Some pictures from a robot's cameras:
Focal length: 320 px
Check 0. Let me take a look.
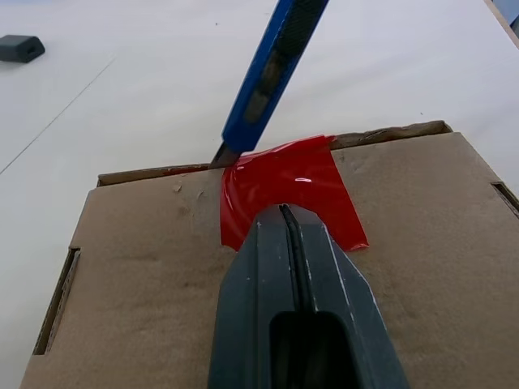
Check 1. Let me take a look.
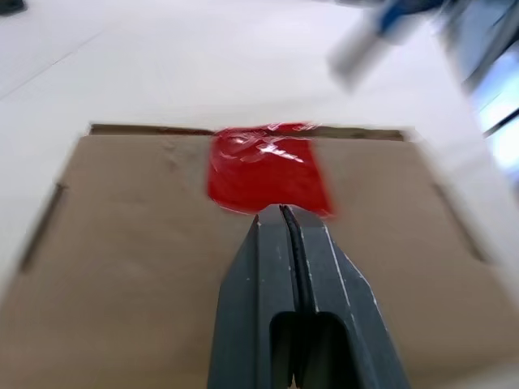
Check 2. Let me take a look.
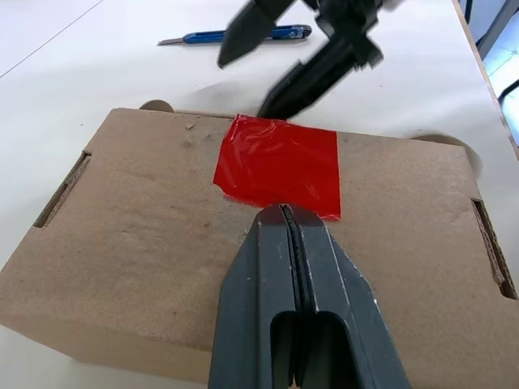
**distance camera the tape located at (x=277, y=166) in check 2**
Looks like 4.7 in.

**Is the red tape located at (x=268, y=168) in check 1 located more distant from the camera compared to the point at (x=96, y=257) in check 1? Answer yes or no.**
yes

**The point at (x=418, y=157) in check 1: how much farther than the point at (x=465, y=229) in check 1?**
It's 0.8 in farther away.

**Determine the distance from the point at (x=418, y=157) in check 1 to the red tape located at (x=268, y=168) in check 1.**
About 2.6 in.

